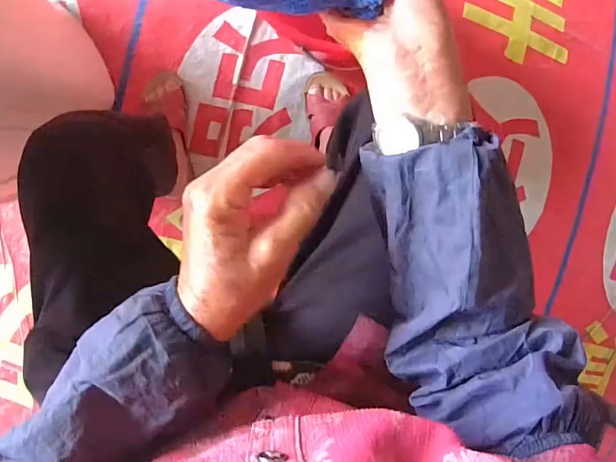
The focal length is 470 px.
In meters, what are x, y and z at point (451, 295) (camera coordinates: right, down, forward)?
(0.080, 0.035, 0.252)

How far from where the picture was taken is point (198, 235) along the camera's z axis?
0.811 feet

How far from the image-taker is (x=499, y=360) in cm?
26.3

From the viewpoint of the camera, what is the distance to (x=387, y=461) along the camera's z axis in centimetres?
18.4

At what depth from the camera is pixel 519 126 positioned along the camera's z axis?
3.055 ft

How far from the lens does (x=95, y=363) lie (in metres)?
0.239

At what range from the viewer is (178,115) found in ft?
2.808

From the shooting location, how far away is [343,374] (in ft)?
1.182

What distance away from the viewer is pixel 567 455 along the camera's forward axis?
20.0 cm

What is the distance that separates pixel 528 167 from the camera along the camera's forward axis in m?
0.943
